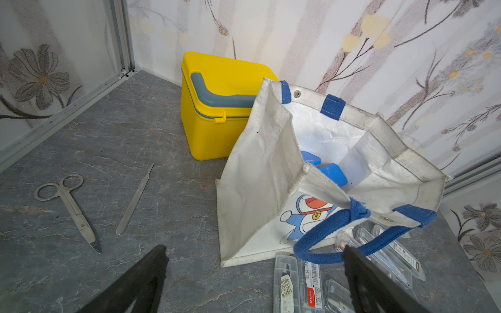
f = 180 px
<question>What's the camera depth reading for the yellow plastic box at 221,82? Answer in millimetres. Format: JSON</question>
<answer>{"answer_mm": 313}</answer>
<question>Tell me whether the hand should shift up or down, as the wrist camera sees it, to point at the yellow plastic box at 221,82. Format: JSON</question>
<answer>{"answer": "up"}</answer>
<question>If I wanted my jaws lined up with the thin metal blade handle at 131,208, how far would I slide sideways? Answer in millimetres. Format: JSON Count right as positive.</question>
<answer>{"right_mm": -197}</answer>
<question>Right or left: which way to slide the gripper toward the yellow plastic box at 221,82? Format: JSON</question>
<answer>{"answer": "left"}</answer>
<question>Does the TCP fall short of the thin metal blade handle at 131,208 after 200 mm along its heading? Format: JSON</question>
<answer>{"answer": false}</answer>
